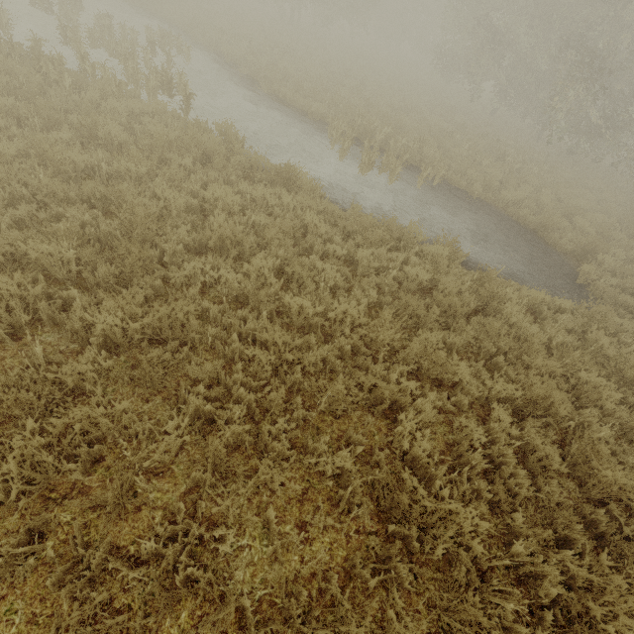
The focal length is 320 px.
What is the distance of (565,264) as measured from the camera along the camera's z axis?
962cm

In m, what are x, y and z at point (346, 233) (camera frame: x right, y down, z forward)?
(0.64, -1.83, 6.92)

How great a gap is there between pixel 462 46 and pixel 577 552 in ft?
104

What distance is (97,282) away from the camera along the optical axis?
4.30 m

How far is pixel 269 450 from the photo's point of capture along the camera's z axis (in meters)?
3.48

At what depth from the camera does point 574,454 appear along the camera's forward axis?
4.49 metres

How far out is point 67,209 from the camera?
4906 millimetres

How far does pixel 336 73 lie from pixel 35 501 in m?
21.7

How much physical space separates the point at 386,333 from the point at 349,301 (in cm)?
98

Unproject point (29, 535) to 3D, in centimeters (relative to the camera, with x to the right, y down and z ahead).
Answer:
(-238, 181, 263)

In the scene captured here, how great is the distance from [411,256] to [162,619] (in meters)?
6.50

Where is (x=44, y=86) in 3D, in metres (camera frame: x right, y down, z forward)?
(-6.25, -5.27, 7.26)

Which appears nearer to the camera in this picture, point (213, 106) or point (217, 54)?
point (213, 106)

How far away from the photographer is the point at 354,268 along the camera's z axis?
6422 mm

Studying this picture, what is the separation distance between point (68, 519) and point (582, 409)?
7.16 metres

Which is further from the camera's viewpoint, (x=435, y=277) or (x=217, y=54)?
(x=217, y=54)

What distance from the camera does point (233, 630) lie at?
2594 mm

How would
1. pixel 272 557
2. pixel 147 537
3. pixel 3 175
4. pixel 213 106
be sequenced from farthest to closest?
pixel 213 106
pixel 3 175
pixel 272 557
pixel 147 537

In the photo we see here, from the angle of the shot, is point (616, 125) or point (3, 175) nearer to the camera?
point (3, 175)

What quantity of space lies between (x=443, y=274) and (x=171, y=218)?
519 centimetres

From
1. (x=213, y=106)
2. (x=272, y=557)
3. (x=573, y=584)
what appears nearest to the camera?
(x=272, y=557)

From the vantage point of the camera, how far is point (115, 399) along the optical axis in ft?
11.7

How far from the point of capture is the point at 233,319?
13.9 feet
